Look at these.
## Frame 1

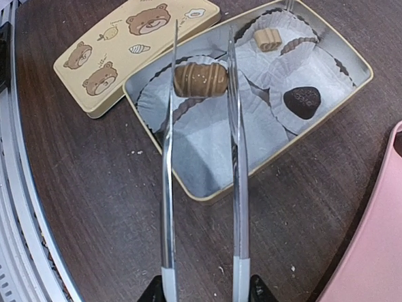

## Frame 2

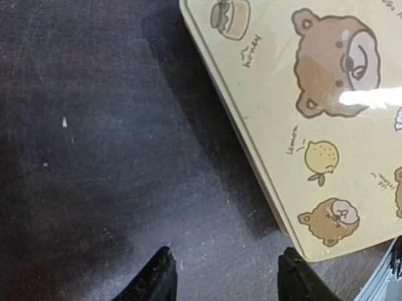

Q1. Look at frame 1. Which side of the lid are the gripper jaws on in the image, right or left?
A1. right

